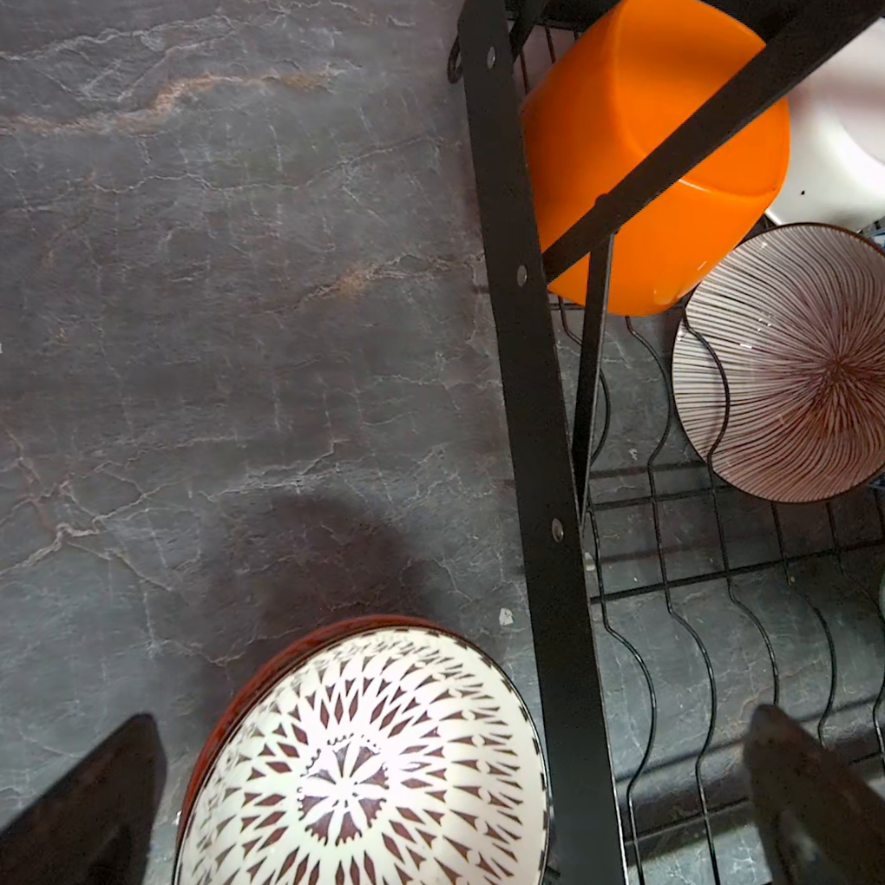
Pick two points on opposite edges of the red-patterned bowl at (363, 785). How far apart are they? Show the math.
Real span ≈ 11.2 cm
Edges: (193, 773), (546, 773)
Apparent span = 546 - 193 = 353 px
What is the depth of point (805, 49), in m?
0.121
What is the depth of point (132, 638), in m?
0.221
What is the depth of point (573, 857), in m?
0.217
